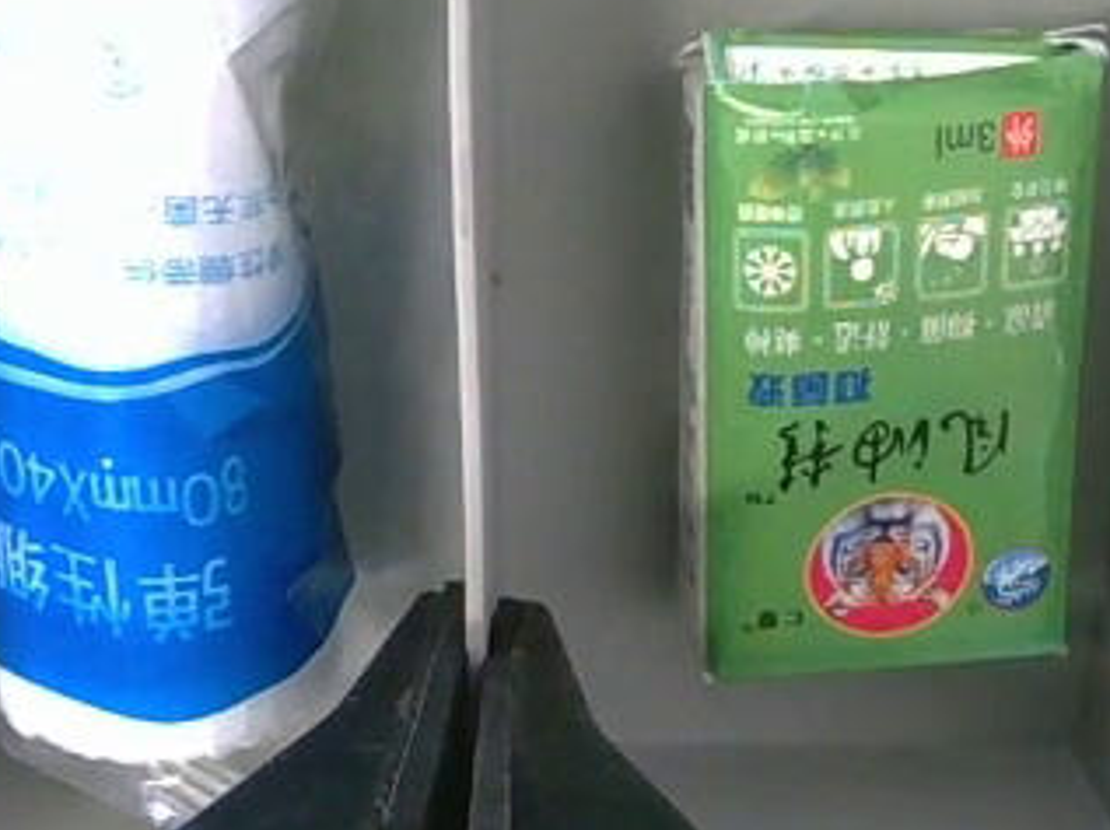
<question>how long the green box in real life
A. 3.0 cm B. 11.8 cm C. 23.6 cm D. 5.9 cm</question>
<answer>D</answer>
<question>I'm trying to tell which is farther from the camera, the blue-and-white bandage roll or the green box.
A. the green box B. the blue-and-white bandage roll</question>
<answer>A</answer>
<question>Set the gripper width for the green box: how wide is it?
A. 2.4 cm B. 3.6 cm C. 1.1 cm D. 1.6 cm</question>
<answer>B</answer>
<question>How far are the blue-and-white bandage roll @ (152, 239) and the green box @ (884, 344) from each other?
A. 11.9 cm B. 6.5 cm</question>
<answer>B</answer>
